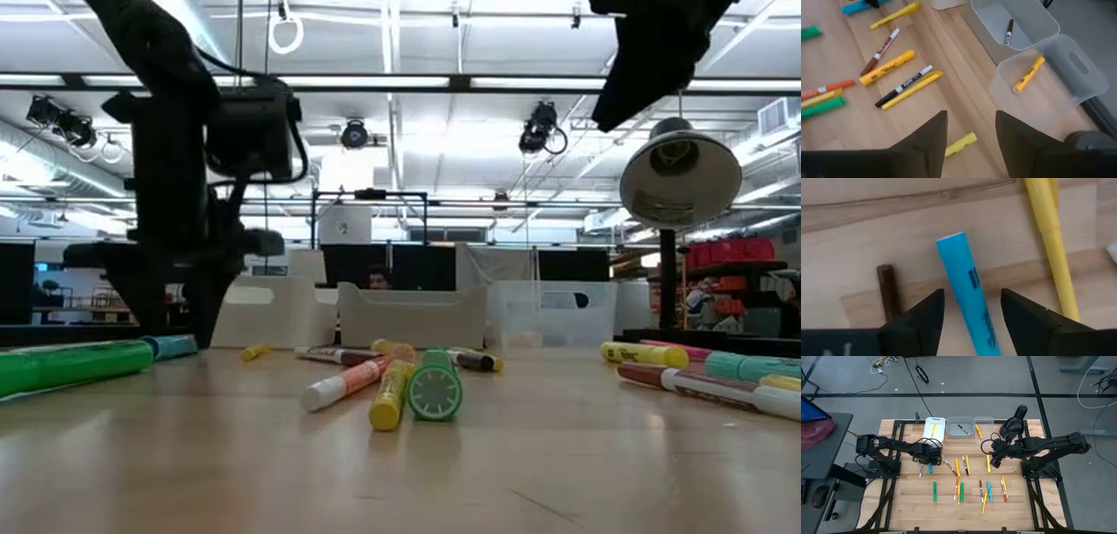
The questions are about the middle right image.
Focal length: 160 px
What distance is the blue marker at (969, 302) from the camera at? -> 9.3 cm
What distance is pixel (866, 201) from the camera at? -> 9.5 cm
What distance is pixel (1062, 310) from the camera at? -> 11.9 cm
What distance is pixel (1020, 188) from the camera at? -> 9.9 cm
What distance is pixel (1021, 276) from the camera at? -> 11.3 cm
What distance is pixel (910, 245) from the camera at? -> 10.3 cm
